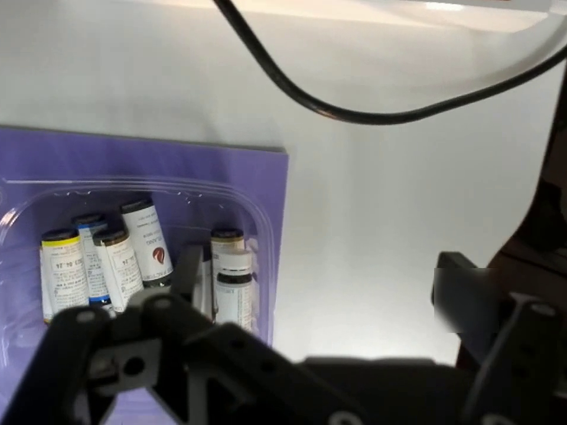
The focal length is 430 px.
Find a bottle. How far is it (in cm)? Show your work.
Location: (139, 211)
Opposite edges: (134, 248), (164, 239)
Size in pixels = √((164 − 134)² + (248 − 239)²) = 31 px
Real size ≈ 2.1 cm
Depth = focal length × real size / size in pixels = 430 × 2.1 / 31 = 29.1 cm
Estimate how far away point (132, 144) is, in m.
0.314
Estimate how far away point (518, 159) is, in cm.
32.0
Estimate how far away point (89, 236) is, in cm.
30.0
